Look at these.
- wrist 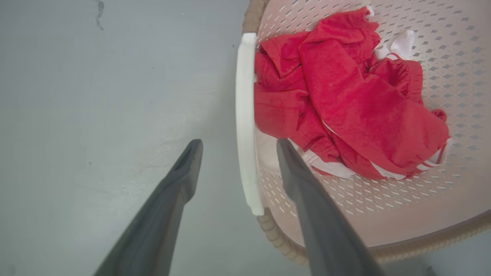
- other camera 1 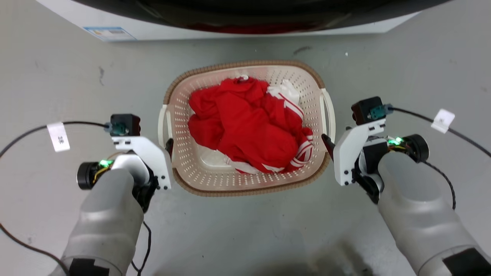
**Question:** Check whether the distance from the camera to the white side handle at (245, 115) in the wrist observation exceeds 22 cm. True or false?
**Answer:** False.

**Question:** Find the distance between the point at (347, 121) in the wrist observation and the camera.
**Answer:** Its depth is about 23.8 cm.

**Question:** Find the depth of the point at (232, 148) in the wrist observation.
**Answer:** About 29.1 cm from the camera.

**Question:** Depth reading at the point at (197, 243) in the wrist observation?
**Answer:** It's 32.0 cm away.

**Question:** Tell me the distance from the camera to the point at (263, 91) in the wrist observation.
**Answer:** Depth: 26.0 cm.

